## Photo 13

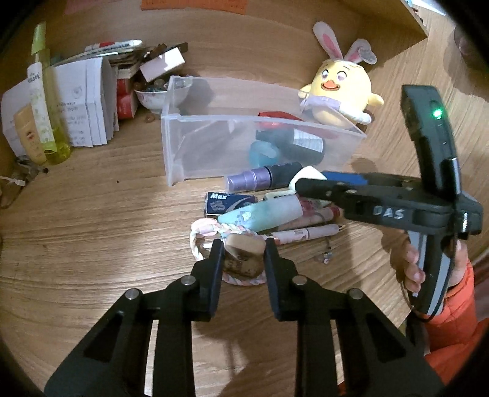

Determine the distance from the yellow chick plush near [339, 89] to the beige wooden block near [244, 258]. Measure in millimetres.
389
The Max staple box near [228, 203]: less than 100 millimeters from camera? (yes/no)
No
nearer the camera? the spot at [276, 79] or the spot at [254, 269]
spot at [254, 269]
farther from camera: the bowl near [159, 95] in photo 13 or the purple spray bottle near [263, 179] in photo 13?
bowl
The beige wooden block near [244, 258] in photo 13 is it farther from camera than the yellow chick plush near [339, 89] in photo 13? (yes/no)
No
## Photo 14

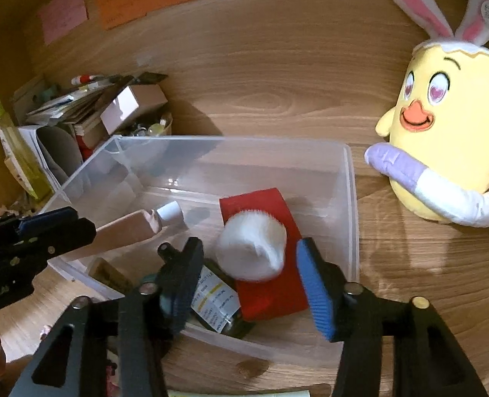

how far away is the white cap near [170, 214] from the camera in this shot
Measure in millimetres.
221
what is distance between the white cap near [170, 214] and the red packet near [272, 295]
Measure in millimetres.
132
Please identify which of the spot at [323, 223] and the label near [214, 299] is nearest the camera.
label near [214, 299]
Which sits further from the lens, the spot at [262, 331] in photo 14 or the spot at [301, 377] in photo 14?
spot at [262, 331] in photo 14
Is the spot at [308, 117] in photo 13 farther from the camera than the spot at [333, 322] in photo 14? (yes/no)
Yes
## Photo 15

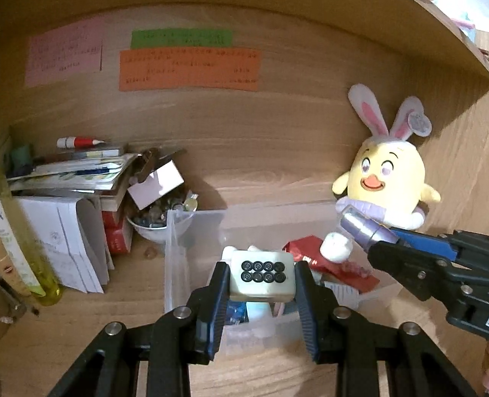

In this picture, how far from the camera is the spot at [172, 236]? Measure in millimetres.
243
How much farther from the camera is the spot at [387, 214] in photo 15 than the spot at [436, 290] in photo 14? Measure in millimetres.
173
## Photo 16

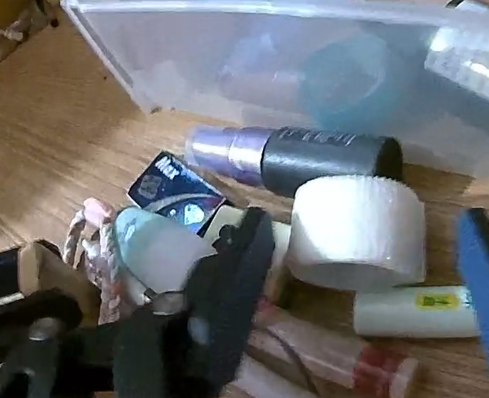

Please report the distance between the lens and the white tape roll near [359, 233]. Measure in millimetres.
111
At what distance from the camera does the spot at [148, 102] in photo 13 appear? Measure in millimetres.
253
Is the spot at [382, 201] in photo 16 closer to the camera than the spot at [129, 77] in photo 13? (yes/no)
Yes
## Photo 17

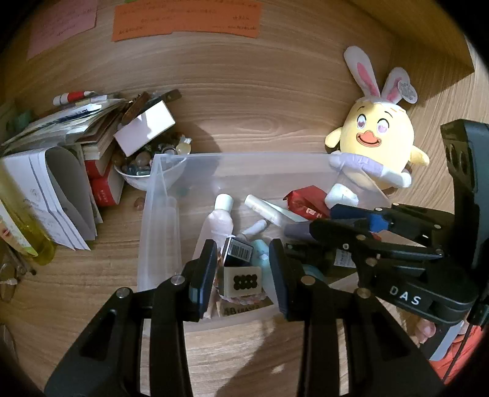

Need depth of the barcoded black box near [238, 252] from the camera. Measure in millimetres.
164
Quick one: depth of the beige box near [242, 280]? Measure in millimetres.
140
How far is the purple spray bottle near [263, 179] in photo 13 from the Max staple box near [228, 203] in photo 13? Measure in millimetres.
46
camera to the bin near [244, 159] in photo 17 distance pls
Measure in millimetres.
203
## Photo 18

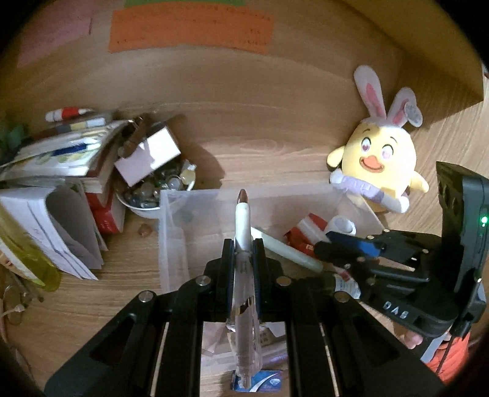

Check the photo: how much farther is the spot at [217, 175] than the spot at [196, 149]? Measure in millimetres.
46
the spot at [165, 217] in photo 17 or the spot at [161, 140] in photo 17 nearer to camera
spot at [165, 217] in photo 17
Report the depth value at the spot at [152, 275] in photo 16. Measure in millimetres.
152
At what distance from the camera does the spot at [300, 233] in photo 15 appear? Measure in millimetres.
340
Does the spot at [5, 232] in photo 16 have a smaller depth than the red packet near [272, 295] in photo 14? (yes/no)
No
